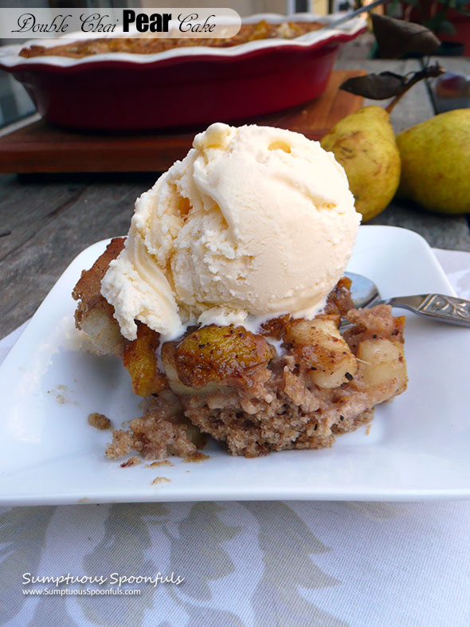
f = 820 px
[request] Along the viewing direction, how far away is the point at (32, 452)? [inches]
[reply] 11.7 inches
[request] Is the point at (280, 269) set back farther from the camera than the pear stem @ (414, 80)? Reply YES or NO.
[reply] NO
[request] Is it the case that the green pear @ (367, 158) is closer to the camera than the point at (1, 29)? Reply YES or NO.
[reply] YES
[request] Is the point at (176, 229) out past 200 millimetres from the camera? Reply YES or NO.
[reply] YES
